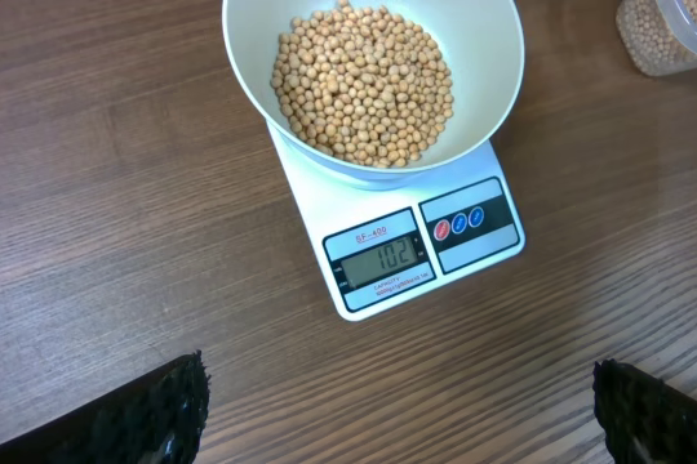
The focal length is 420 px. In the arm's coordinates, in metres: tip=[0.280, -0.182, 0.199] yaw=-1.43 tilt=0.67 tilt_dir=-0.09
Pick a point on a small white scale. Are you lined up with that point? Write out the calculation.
Small white scale: pixel (403, 239)
Where the gripper would land if lowered vertically: (354, 336)
Offset right in the picture ≈ 0.031 m
Offset up in the picture ≈ 0.068 m
Picture right, in the arm's axes = (cos(yaw), sin(yaw)) = (cos(-1.43), sin(-1.43)) = (0.140, -0.990)
Picture up, in the arm's axes = (-sin(yaw), cos(yaw)) = (0.990, 0.140)
Move = offset right × picture right + offset up × picture up = 0.031 × (0.140, -0.990) + 0.068 × (0.990, 0.140) = (0.072, -0.021) m
New position = tip + move = (0.280, -0.182) + (0.072, -0.021) = (0.352, -0.203) m
Distance to move = √(0.072² + (-0.021)²) = 0.075 m
Lined up (within 0.02 m)? 0.075 ≥ 0.02, so no
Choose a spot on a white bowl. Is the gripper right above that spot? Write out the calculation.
White bowl: pixel (475, 27)
Where the gripper would land if lowered vertically: (354, 336)
Offset right in the picture ≈ 0.067 m
Offset up in the picture ≈ 0.203 m
Picture right, in the arm's axes = (cos(yaw), sin(yaw)) = (cos(-1.43), sin(-1.43)) = (0.140, -0.990)
Picture up, in the arm's axes = (-sin(yaw), cos(yaw)) = (0.990, 0.140)
Move = offset right × picture right + offset up × picture up = 0.067 × (0.140, -0.990) + 0.203 × (0.990, 0.140) = (0.210, -0.038) m
New position = tip + move = (0.280, -0.182) + (0.210, -0.038) = (0.490, -0.220) m
Distance to move = √(0.210² + (-0.038)²) = 0.213 m
Lined up (within 0.02 m)? 0.213 ≥ 0.02, so no
